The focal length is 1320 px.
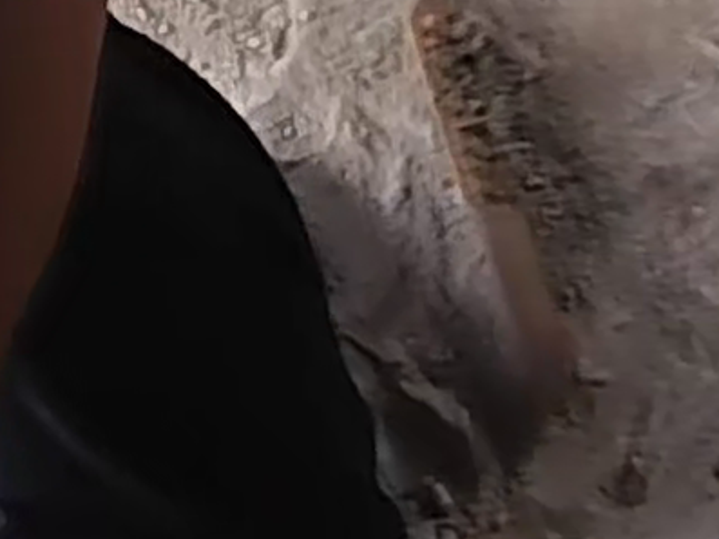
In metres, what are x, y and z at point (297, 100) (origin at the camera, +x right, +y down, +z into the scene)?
(-0.034, -0.094, 0.727)

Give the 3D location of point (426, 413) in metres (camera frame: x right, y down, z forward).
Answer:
(0.038, 0.081, 0.747)

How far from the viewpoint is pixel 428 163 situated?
0.725 m

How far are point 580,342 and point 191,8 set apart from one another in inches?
11.28

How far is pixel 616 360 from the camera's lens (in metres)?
0.742

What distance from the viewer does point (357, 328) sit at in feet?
2.460

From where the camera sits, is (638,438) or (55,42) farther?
(638,438)

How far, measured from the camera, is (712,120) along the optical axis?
2.302 ft

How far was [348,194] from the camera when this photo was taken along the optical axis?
0.735 meters

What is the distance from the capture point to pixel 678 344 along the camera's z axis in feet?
2.420

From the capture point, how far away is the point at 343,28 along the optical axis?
2.350 feet

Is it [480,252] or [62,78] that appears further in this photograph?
[480,252]

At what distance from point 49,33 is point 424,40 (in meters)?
0.429

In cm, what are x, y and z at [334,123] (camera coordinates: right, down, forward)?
(-1.4, -8.0, 72.5)

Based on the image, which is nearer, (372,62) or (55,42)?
(55,42)

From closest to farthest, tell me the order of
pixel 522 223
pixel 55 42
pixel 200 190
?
1. pixel 55 42
2. pixel 200 190
3. pixel 522 223

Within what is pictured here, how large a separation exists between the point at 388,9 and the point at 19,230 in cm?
47.4

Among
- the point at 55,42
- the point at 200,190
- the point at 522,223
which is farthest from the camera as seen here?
the point at 522,223

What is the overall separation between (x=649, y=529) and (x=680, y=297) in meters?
0.133

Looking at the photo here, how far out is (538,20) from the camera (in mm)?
706

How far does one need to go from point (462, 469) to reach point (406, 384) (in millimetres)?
57

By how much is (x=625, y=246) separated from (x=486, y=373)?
10.5cm

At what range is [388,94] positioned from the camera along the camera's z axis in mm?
716
